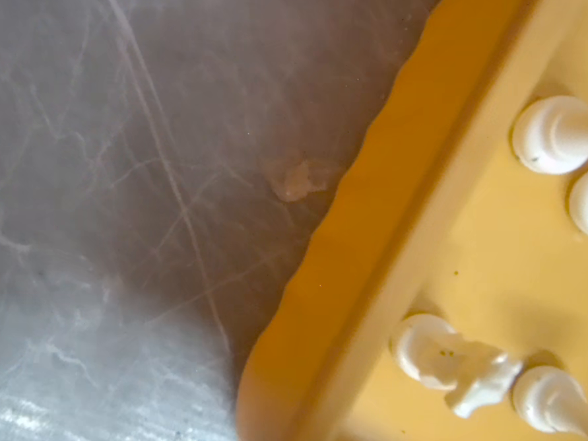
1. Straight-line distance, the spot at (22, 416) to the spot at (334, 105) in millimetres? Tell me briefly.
127 mm
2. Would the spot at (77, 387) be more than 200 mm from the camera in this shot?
No
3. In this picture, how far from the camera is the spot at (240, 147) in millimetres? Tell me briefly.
130 mm or so.
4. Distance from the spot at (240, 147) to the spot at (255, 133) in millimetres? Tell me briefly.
Looks like 6 mm.
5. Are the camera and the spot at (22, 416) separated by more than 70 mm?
Yes
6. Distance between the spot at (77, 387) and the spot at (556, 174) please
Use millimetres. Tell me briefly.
Looks like 149 mm.
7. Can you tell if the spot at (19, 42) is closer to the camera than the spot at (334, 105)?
Yes
